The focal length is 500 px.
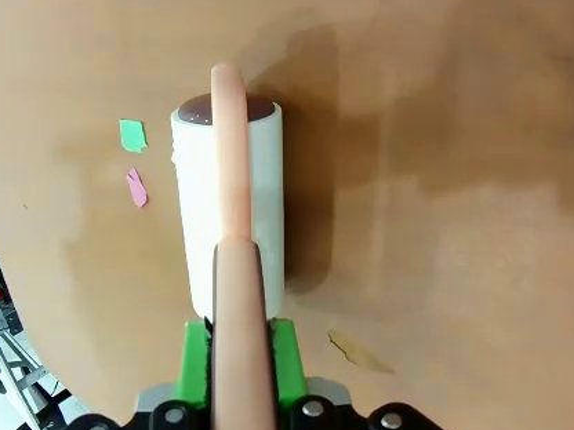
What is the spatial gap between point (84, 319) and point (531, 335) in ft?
1.436

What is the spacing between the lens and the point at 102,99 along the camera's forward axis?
304 millimetres

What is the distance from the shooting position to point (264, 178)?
192 millimetres

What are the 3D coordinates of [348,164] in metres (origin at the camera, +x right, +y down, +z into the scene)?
(0.026, -0.021, 0.209)

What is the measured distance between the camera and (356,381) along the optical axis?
0.258 m

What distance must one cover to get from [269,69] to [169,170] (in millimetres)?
104

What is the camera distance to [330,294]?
246 millimetres

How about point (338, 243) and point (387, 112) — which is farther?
point (338, 243)

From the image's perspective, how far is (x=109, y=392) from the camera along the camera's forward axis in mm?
536

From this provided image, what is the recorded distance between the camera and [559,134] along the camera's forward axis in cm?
14.9

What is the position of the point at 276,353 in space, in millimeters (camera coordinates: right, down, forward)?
(-3, 38, 134)

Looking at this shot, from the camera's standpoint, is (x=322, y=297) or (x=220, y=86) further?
(x=322, y=297)

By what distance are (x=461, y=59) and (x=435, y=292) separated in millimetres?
97

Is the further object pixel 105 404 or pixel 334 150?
pixel 105 404

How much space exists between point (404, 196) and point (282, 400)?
10.8 cm

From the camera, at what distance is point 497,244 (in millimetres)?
179

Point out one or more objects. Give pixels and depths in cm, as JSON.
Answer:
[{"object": "green scrap", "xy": [131, 137], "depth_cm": 29.9}, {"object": "pink scrap", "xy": [137, 185], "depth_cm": 31.5}, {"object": "handle", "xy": [243, 353], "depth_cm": 12.7}]

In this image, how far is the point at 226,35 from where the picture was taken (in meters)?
0.221
